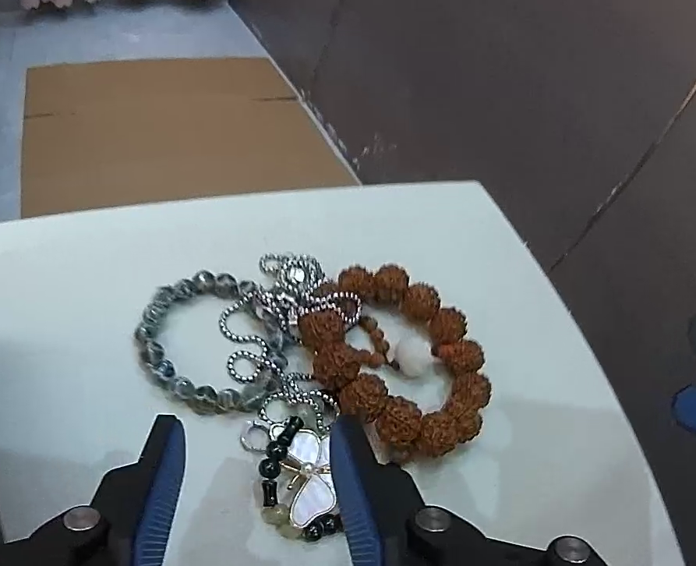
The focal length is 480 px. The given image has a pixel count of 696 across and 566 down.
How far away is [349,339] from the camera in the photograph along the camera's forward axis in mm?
218

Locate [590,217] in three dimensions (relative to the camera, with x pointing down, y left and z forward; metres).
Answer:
(-0.091, -0.337, 0.597)

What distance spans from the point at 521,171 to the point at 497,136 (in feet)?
0.235

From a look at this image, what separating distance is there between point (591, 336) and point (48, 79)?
1.235 meters

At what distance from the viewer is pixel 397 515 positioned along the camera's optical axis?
0.081 meters

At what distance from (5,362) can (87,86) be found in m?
1.054

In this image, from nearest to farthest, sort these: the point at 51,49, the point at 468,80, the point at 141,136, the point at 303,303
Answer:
the point at 303,303 < the point at 468,80 < the point at 141,136 < the point at 51,49

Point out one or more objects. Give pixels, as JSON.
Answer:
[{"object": "butterfly bracelet", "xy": [313, 483]}]

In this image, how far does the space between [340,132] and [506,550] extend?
3.489 feet

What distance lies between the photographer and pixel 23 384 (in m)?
0.148

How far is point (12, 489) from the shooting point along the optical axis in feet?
0.406

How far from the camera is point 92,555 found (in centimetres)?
6.2

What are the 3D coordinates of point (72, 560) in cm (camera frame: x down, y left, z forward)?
(4.5, 4.2, 5.7)

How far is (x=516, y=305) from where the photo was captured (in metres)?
0.271

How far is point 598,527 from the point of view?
20.1 cm

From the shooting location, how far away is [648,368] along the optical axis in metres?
0.539

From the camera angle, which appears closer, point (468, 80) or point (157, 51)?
point (468, 80)

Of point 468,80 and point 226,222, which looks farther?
point 468,80
